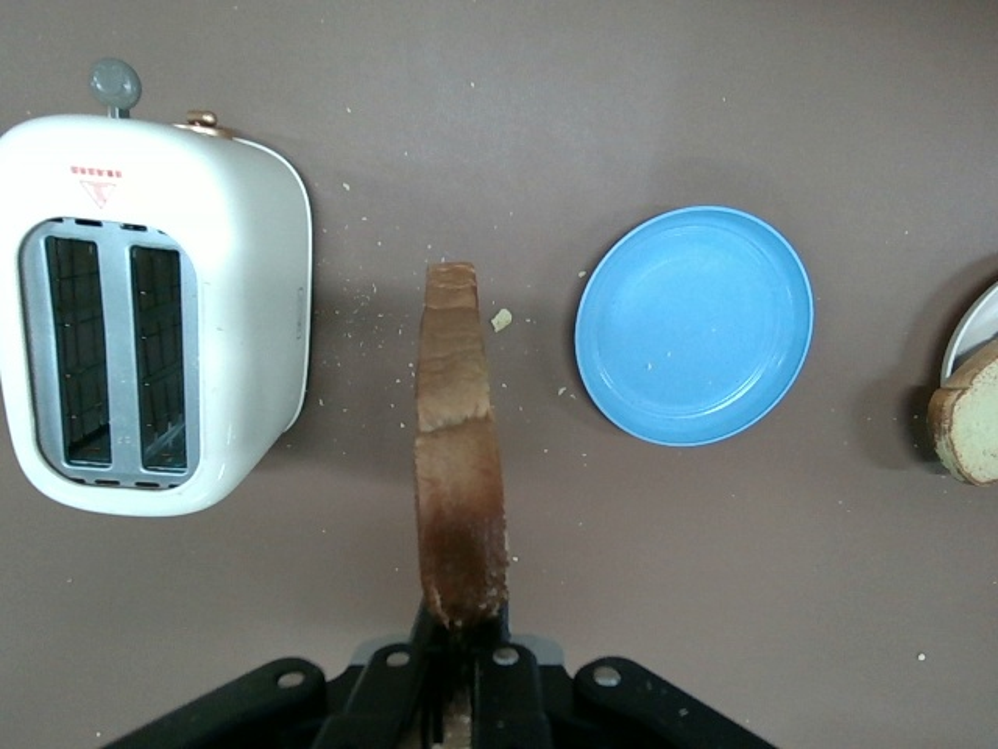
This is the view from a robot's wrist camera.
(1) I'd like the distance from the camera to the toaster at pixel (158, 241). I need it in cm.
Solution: Close to 31.2 centimetres.
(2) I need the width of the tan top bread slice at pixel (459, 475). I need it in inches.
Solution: It's about 0.7 inches across.
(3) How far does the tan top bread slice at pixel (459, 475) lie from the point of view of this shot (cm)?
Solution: Depth: 13.0 centimetres.
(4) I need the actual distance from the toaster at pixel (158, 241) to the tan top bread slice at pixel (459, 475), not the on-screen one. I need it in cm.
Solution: They're about 26.6 centimetres apart.
